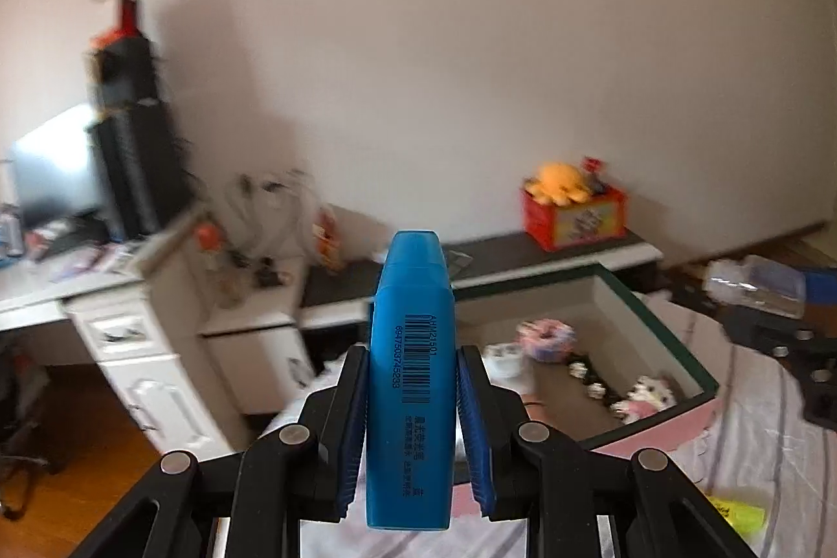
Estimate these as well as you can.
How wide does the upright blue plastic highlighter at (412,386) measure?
Around 24 mm.

